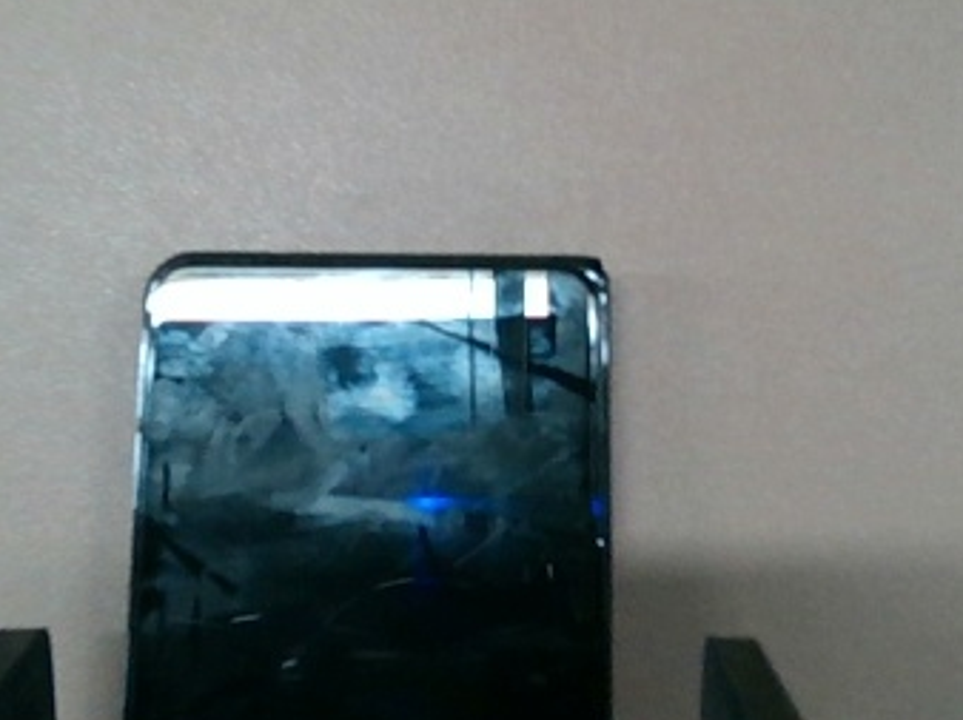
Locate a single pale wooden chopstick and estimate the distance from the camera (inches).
No single pale wooden chopstick in this image
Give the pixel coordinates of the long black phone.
(371, 601)
